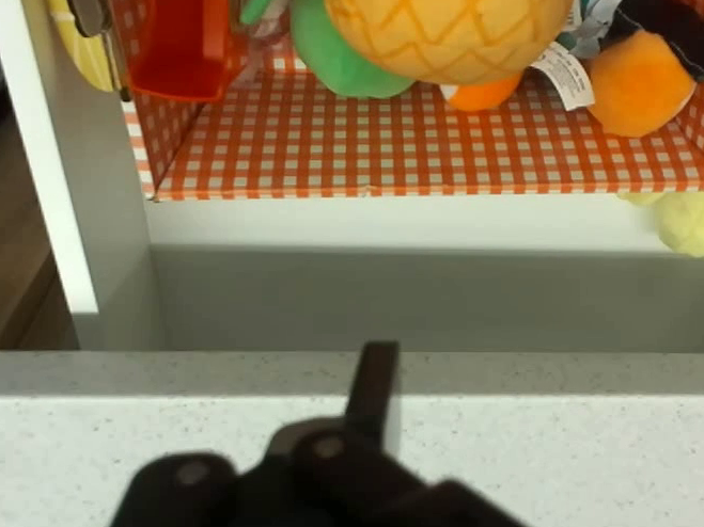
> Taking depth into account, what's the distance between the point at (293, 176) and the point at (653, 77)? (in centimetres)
16.1 centimetres
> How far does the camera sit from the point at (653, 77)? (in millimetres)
320 millimetres
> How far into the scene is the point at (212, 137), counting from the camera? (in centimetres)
37.3 centimetres
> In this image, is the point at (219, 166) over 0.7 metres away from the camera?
no
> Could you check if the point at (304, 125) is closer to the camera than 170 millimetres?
no
